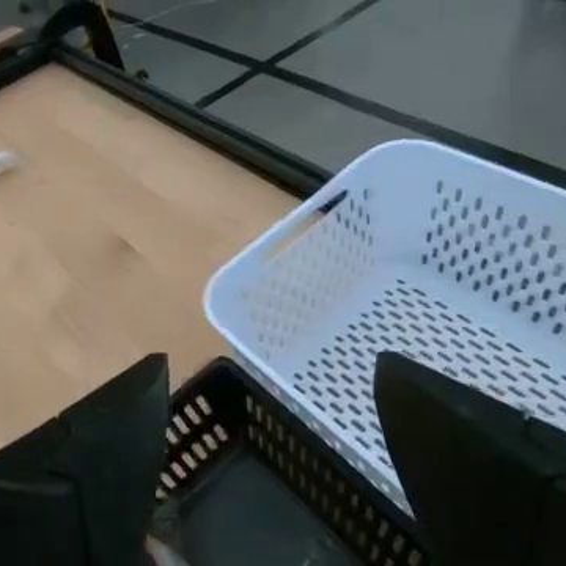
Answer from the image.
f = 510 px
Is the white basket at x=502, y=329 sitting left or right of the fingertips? right
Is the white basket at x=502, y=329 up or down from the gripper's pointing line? down
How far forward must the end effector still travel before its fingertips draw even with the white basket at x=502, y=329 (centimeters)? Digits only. 14.7
